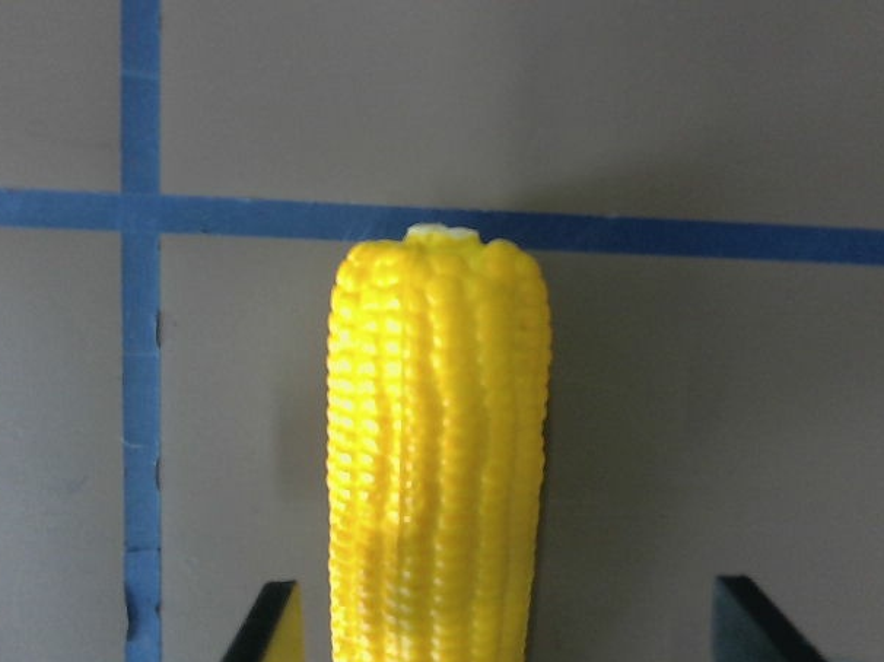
In the end effector frame, the vertical misalignment between the approach axis and the corn located at column 439, row 334 is 64 mm up.
The corn located at column 439, row 334 has a depth from the camera of 136 mm.
Laterally, the corn located at column 439, row 334 lies away from the gripper tips by 14 mm to the left.
